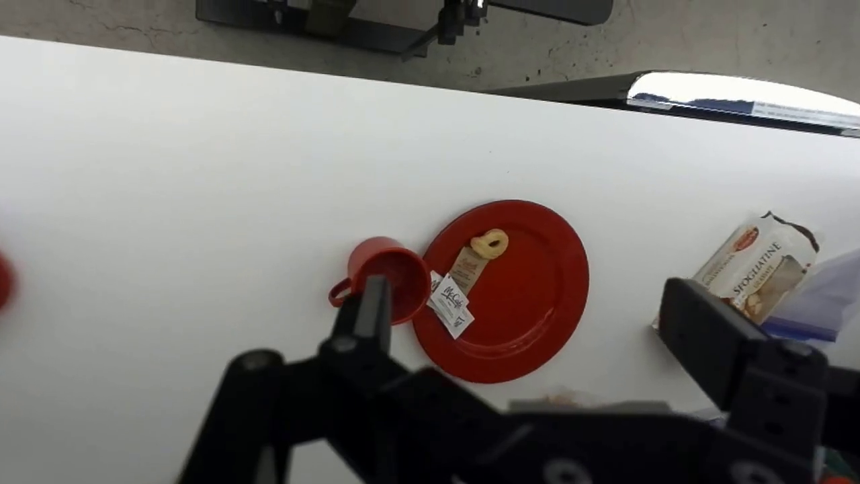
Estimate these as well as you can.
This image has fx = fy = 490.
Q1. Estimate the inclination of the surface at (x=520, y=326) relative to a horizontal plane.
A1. Around 2 deg

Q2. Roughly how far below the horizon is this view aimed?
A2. Around 70 deg

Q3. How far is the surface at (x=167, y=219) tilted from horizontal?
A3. Around 0 deg

